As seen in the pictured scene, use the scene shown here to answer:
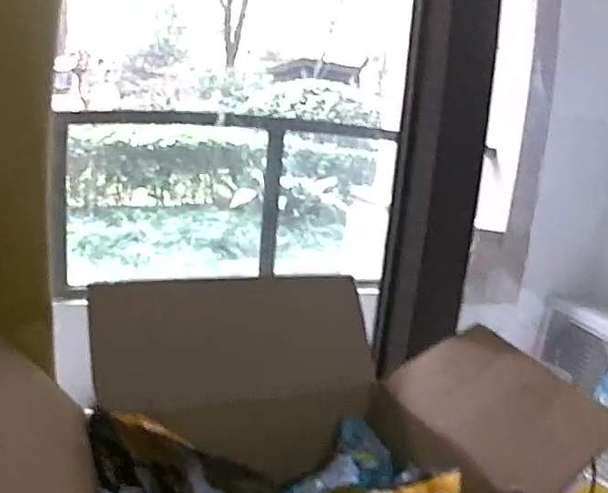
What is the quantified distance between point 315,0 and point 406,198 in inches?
60.39

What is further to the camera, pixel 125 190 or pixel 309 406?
pixel 125 190

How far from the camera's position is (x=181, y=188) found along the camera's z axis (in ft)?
6.220

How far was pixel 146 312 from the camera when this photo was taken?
1.540 ft

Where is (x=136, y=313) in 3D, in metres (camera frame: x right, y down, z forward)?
(-0.146, 0.054, 0.467)

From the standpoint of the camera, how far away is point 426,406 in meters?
0.463

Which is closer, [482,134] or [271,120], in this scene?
[482,134]

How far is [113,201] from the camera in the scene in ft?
5.949

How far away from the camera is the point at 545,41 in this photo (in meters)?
1.981

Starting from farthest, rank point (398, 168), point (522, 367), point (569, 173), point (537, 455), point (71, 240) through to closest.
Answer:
point (569, 173) > point (71, 240) > point (398, 168) > point (522, 367) > point (537, 455)

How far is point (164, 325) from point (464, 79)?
1.219 feet

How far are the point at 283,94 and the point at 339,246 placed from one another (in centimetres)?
64.3

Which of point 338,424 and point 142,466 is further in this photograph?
point 338,424

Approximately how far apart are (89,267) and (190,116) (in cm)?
61.9

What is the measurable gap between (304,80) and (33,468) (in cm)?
183.7

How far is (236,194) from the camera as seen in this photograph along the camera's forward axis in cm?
197.0

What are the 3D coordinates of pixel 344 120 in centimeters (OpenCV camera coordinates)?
(14.8, -48.0, 205.7)

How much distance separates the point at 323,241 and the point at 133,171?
77.2 cm

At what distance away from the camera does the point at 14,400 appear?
30.6cm

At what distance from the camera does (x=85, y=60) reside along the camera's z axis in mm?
1644

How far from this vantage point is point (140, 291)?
0.477m

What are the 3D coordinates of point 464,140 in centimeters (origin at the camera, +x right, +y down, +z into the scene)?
(16.2, -11.4, 55.0)

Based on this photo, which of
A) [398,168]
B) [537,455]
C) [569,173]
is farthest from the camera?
[569,173]
